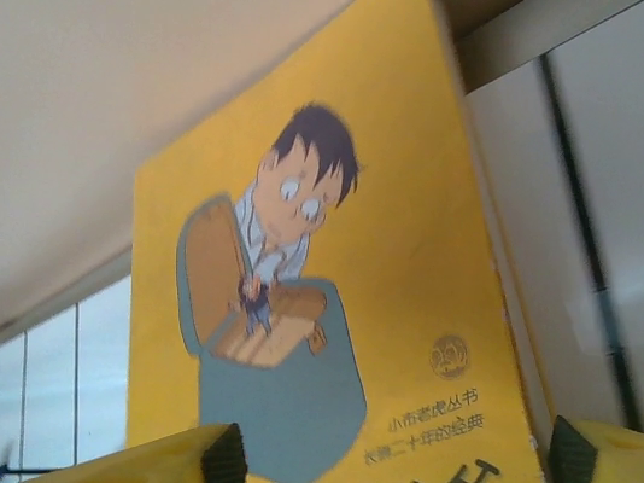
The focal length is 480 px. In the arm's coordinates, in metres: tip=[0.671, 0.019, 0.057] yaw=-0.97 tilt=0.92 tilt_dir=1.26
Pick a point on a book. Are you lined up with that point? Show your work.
Book: at (317, 302)
Spot straight below the gripper: (442, 437)
Gap right in the image: about -0.037 m
Gap up in the image: about 0.034 m
Image right, in the arm's axes = (cos(yaw), sin(yaw)) = (cos(-0.97), sin(-0.97)) = (0.565, -0.825)
Image up, in the arm's axes = (-sin(yaw), cos(yaw)) = (0.825, 0.565)
Move = gap right * image right + gap up * image up = -0.037 * (0.565, -0.825) + 0.034 * (0.825, 0.565) = (0.007, 0.050) m
Goal = tip + move = (0.671, 0.019) + (0.007, 0.050) = (0.678, 0.069) m
Length of the move = sqrt(0.007^2 + 0.050^2) = 0.050 m
Lined up (within 0.02 m)? 0.050 >= 0.02, so no
